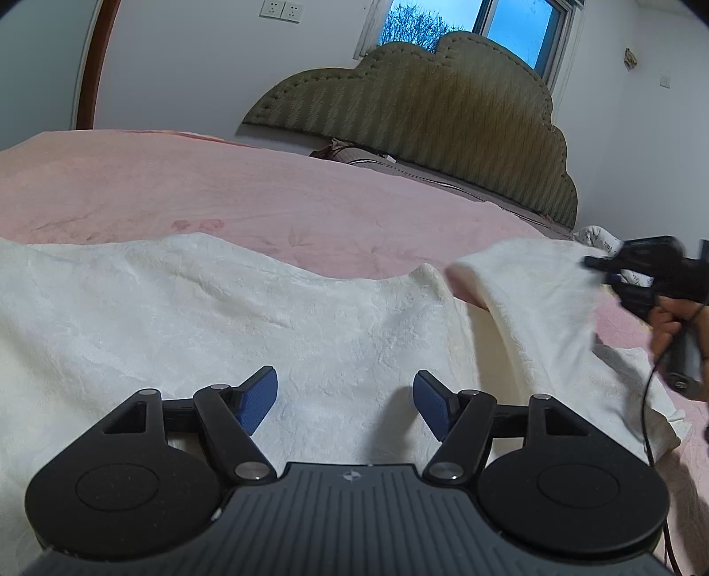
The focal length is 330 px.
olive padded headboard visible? Yes
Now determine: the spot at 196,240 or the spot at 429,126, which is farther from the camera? spot at 429,126
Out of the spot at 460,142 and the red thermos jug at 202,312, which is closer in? No red thermos jug in this image
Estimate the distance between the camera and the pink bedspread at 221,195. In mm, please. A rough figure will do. 327
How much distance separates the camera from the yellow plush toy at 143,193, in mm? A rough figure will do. Not in the image
